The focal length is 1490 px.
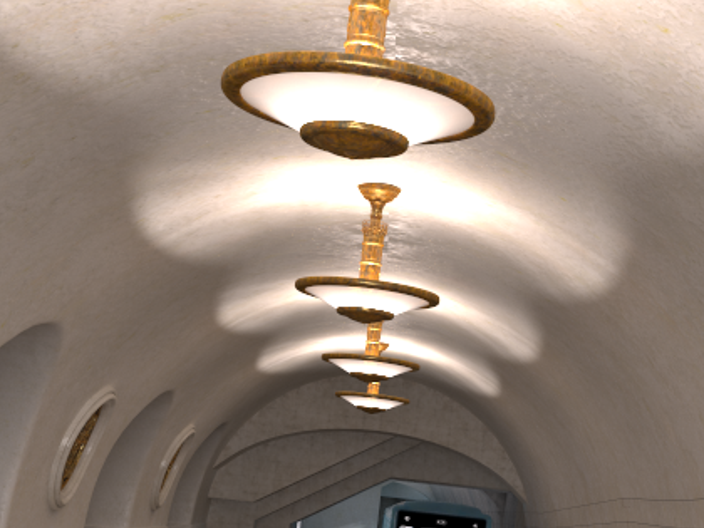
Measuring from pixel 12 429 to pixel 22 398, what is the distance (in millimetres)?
318

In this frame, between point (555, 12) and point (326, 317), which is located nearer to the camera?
point (555, 12)

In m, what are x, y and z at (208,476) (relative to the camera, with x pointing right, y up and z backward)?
(-2.36, -3.51, -24.42)

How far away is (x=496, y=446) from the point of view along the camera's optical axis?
24385 millimetres

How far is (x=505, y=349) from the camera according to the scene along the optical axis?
52.6ft

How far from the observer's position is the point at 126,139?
27.0 ft

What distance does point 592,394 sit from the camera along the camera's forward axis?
1393cm

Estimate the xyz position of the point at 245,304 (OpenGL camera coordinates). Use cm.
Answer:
(-105, -40, -1477)

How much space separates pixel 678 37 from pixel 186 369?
11015 millimetres

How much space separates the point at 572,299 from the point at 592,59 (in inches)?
200

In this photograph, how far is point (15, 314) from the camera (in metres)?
9.77

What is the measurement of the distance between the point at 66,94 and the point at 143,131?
1043 mm

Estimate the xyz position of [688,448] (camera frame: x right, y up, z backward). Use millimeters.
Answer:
(2564, -1400, -11155)

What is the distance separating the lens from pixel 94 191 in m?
8.85

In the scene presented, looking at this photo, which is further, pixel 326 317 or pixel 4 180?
pixel 326 317

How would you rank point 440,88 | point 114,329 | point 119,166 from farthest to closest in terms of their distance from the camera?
1. point 114,329
2. point 119,166
3. point 440,88

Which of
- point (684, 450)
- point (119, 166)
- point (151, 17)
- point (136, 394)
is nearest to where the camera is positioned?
point (151, 17)

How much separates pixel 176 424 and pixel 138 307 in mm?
6510

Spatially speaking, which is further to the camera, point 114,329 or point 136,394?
point 136,394

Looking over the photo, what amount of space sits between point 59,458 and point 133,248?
3.26 meters

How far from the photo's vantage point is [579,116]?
750 centimetres

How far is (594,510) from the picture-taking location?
55.4 ft
